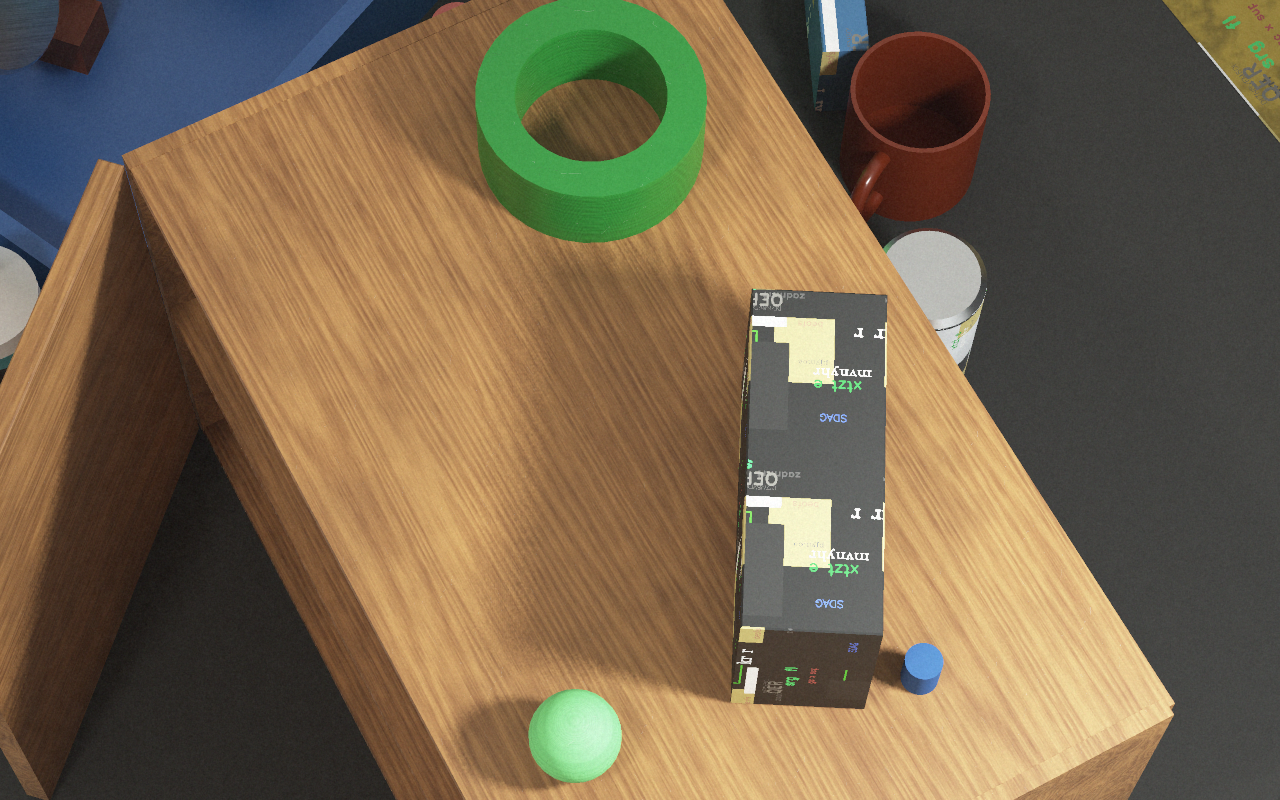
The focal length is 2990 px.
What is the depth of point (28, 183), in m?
1.878
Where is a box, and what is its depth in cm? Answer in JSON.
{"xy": [810, 499], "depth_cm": 133.5}
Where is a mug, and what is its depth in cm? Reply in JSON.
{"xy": [913, 112], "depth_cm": 190.9}
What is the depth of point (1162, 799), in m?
1.723
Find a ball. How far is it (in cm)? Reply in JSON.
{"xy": [575, 736], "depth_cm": 134.8}
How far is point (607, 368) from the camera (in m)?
1.472
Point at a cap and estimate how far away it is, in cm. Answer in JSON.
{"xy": [921, 668], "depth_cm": 138.5}
